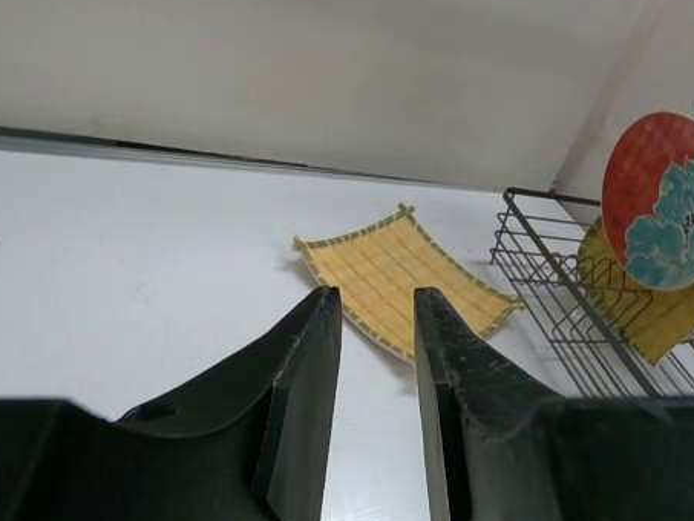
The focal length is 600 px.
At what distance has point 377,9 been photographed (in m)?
0.77

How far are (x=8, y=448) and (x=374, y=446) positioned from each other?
0.53 m

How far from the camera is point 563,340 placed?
2.418 ft

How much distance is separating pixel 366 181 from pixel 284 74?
20.3 centimetres

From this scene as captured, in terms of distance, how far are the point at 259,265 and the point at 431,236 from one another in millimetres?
253

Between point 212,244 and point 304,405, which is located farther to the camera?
point 212,244

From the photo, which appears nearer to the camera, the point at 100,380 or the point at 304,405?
the point at 304,405

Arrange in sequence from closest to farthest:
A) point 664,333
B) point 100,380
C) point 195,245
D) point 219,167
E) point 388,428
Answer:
point 100,380, point 388,428, point 195,245, point 664,333, point 219,167

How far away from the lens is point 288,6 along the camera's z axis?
727mm

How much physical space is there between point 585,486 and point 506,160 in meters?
1.07

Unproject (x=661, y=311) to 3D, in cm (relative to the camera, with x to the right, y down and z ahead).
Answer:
(38.9, 6.4, 71.4)

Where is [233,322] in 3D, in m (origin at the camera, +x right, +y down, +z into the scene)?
(-0.109, 0.060, 0.598)

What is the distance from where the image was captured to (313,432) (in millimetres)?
111

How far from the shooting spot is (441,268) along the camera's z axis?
772 millimetres

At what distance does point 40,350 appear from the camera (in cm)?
50.9

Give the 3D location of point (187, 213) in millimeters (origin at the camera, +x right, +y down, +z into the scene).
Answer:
(-181, -54, 701)

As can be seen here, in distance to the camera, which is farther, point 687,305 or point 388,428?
point 687,305

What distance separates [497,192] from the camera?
42.73 inches

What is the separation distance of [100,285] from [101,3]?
31.3 centimetres

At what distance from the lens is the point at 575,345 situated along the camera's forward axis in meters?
0.75

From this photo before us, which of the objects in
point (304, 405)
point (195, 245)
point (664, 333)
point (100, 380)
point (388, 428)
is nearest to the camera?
point (304, 405)

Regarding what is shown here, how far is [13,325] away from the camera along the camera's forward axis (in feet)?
1.70

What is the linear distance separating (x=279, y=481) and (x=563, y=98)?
103.6cm
